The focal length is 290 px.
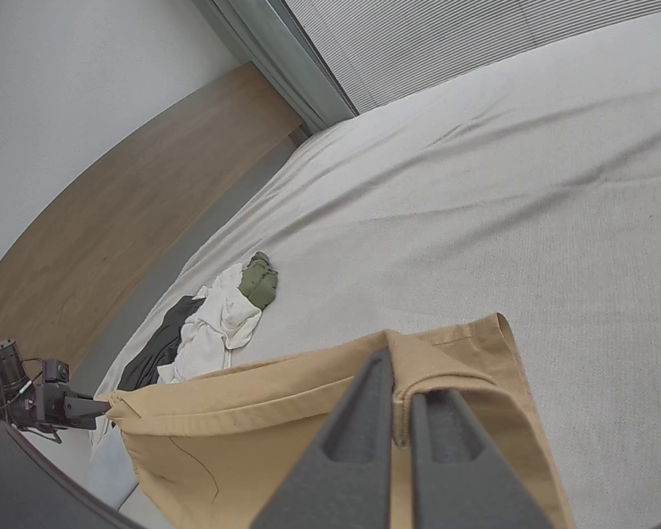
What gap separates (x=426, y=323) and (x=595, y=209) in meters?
0.191

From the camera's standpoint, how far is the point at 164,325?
0.631 meters

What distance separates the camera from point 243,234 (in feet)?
2.719

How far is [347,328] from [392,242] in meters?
0.125

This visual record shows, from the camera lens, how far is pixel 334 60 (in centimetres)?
106.0

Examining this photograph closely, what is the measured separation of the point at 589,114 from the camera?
9.76 inches

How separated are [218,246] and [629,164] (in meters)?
0.959

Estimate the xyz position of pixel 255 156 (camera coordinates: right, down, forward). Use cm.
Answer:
(-33.1, -44.0, 116.9)

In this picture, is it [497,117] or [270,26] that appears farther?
[270,26]

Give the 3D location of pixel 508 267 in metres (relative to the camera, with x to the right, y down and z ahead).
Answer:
(0.157, 0.008, 0.228)

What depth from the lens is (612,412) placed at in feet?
0.373

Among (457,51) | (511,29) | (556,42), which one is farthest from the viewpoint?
(457,51)

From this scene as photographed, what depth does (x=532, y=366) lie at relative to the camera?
16.9 centimetres

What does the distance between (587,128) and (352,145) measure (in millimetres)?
658

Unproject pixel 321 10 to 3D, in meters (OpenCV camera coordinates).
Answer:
(-0.091, -1.014, 0.907)

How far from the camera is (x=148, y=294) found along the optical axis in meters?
0.963

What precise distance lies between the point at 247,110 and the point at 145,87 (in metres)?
0.437

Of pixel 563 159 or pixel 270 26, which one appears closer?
pixel 563 159

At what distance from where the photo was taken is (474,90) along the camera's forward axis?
0.550 metres

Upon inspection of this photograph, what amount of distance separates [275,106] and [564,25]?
121.7 cm

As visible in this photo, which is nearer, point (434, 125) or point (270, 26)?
point (434, 125)

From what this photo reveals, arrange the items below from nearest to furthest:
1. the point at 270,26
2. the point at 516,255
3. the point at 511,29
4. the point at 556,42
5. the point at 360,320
the point at 516,255, the point at 360,320, the point at 556,42, the point at 511,29, the point at 270,26

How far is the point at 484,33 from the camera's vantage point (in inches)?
25.98
